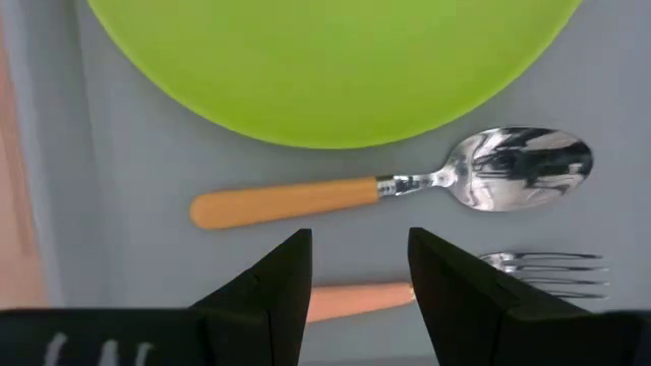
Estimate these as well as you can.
To back away from the orange handle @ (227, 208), should the gripper move toward the right or left side of the image?
right
To drag the orange handle toward the centre of the photo, which way should it be pulled, left or right?
right
